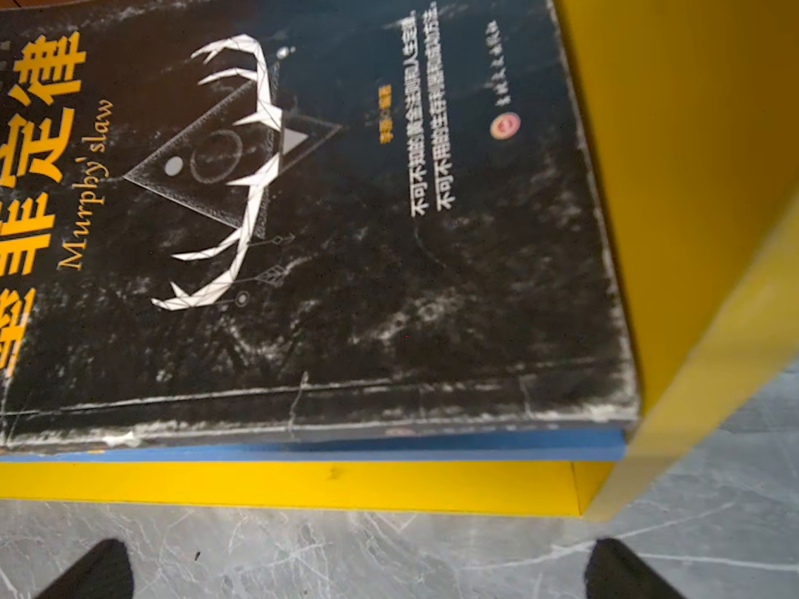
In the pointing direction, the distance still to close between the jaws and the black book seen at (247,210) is 6.1 cm.
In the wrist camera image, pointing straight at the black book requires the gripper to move up.
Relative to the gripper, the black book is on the left.
